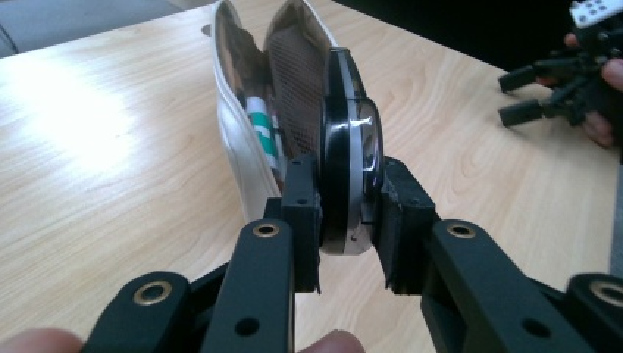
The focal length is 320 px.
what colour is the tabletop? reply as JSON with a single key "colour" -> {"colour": "light brown"}
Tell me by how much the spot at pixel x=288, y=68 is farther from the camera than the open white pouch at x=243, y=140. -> 103 mm
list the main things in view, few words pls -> open pouch, glossy rounded object, table, two grippers, fingers
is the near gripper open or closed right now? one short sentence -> It's closed around an object, with the jaws held apart by it.
